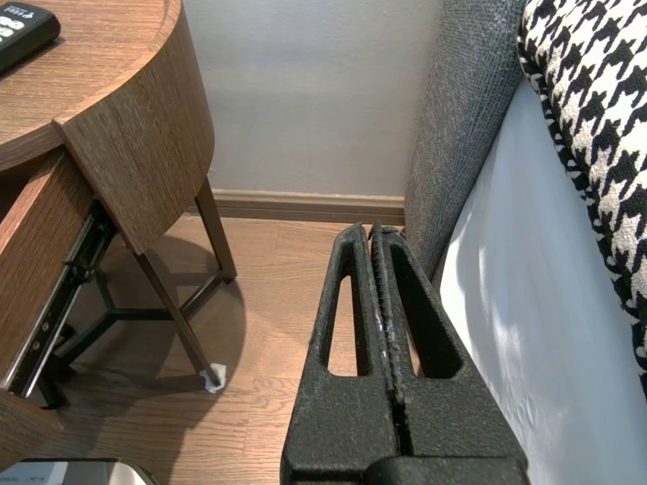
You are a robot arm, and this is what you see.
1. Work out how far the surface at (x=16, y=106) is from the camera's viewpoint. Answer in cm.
The camera is 30.7 cm from the surface at (x=16, y=106).
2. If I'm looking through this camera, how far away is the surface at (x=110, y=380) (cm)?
It's 81.7 cm away.
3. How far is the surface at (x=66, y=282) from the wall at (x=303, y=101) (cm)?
Estimated: 48.8 cm.
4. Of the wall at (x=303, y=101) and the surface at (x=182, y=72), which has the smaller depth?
The surface at (x=182, y=72), it seems.
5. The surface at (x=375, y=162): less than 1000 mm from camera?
Yes
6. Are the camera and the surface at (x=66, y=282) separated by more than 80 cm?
No
